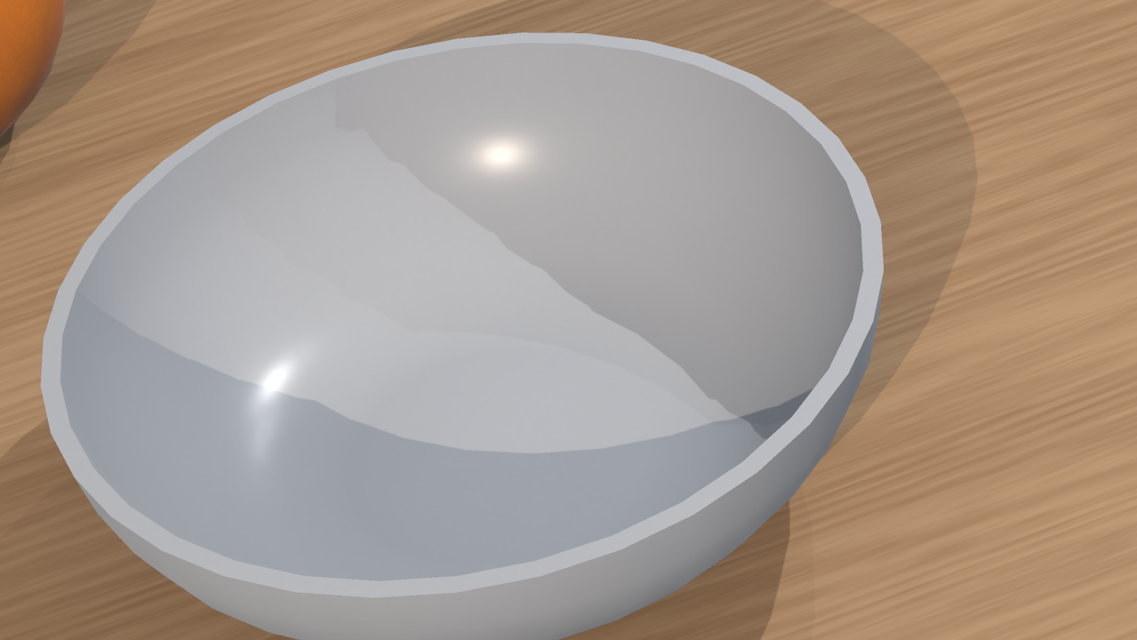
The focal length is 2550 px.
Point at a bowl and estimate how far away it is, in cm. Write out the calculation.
Location: (469, 338)
Opposite edges: (44, 336), (874, 336)
Span in the image = 874 − 44 = 830 px
True span ≈ 12.7 cm
Depth = focal length × true span ÷ span in the image = 2550 × 12.7 ÷ 830 = 39.0 cm
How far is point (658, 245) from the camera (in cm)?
42.9
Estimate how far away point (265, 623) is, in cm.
35.5
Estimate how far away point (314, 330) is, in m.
0.431
